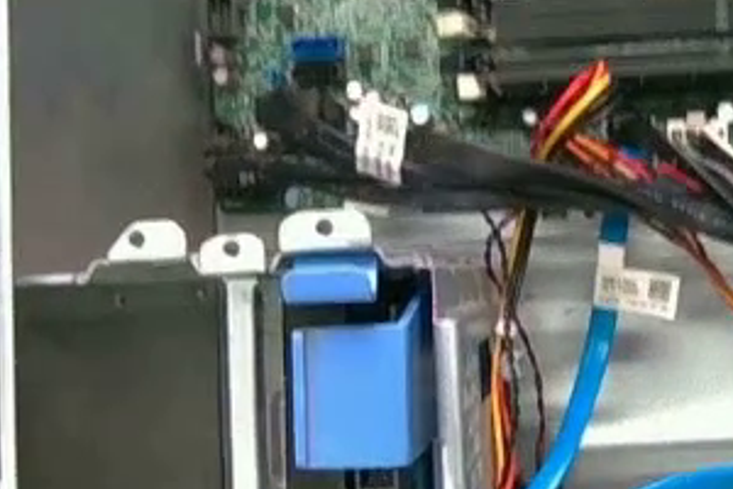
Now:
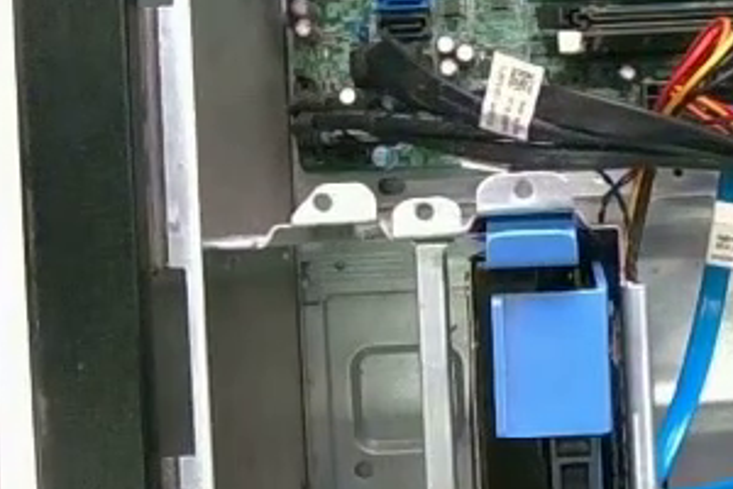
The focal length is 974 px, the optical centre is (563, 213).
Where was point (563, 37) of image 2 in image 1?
[462, 83]
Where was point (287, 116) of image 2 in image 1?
[202, 159]
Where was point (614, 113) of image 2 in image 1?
[480, 156]
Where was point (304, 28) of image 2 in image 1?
[221, 75]
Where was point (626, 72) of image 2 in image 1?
[528, 116]
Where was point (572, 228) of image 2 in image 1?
[372, 266]
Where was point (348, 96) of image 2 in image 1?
[260, 140]
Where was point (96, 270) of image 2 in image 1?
out of view
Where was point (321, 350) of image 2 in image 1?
hidden
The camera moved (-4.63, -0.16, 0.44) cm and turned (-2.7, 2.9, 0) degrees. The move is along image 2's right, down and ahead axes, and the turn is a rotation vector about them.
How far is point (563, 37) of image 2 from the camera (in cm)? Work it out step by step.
Match in image 1: (462, 83)
Lens distortion: small
With the camera's turn undone = (462, 83) rotated by (2.7, -2.9, 0) degrees = (411, 35)
Parallax in x = 411 - 563 = -152 px
Pixels from centre = 411 - 563 = -152 px
Depth = (focal length × move right - pixels from centre × move ahead) / parallax = (974 × (-4.63) - (-152) × 0.44) / (-152) = (-4509.62 - (-66.88)) / (-152) = -4442.74 / (-152) = 29.2 cm
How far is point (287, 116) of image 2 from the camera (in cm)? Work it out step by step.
Match in image 1: (202, 159)
Lens distortion: small
With the camera's turn undone = (202, 159) rotated by (2.7, -2.9, 0) degrees = (143, 111)
Parallax in x = 143 - 287 = -144 px
Pixels from centre = 143 - 563 = -420 px
Depth = (focal length × move right - pixels from centre × move ahead) / parallax = (974 × (-4.63) - (-420) × 0.44) / (-144) = (-4509.62 - (-184.8)) / (-144) = -4324.82 / (-144) = 30.0 cm
